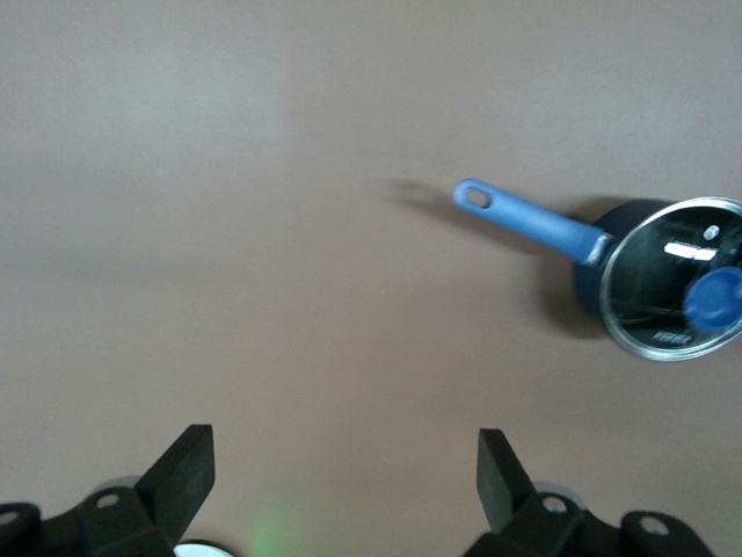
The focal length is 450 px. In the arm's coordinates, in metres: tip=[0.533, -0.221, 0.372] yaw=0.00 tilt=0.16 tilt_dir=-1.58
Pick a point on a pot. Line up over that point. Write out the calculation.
Pot: at (666, 280)
Going straight down, the gripper lands at: (366, 256)
Error right in the picture ≈ 0.302 m
Error up in the picture ≈ -0.012 m
Picture right, in the arm's axes = (cos(yaw), sin(yaw)) = (cos(0.00), sin(0.00)) = (1.000, 0.000)
Picture up, in the arm's axes = (-sin(yaw), cos(yaw)) = (0.000, 1.000)
Move = error right × picture right + error up × picture up = 0.302 × (1.000, 0.000) + (-0.012) × (0.000, 1.000) = (0.302, -0.012) m
Target = tip + move = (0.533, -0.221) + (0.302, -0.012) = (0.835, -0.233) m
Distance to move = √(0.302² + (-0.012)²) = 0.302 m
Lined up already (within 0.02 m)? 0.302 ≥ 0.02, so no
